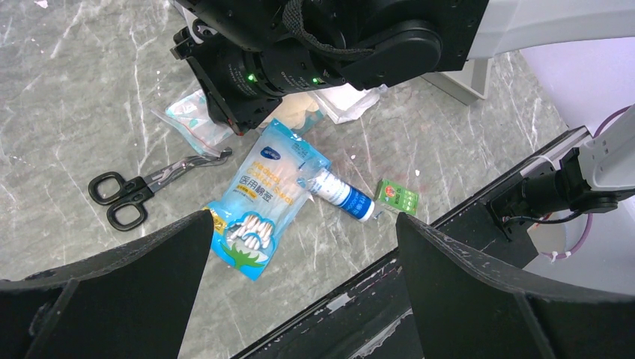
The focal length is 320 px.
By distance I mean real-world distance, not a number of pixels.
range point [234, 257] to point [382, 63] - 24.8 centimeters
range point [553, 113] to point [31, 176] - 85.1 centimeters
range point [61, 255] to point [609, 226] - 85.3 centimeters
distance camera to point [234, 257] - 33.8 centimeters
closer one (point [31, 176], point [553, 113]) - point [31, 176]
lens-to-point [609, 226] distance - 60.8 centimeters
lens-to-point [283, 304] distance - 35.3 centimeters
